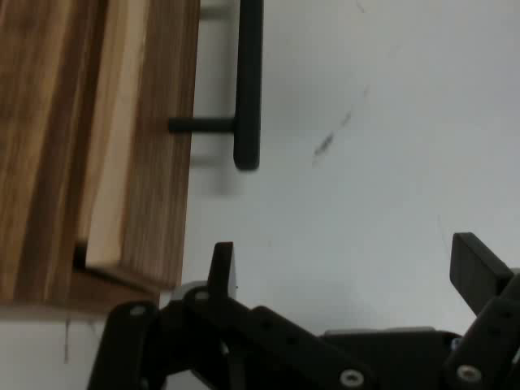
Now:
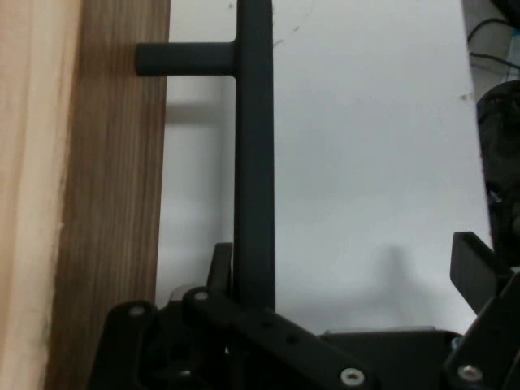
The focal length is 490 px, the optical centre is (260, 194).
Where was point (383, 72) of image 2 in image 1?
out of view
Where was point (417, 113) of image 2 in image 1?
out of view
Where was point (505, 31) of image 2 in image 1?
out of view
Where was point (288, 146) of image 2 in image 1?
out of view
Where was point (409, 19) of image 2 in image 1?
out of view
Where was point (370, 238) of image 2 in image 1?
out of view
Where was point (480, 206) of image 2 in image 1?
out of view
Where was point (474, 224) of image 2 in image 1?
out of view
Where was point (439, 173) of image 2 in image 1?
out of view
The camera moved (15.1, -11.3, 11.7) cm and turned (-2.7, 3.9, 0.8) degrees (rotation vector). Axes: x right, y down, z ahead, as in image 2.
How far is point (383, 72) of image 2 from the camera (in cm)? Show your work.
Same point in image 1: out of view, so can't triangulate
Depth by eye ~ 26.2 cm
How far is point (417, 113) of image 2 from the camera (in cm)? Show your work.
Same point in image 1: out of view, so can't triangulate
Depth by eye ~ 25.4 cm
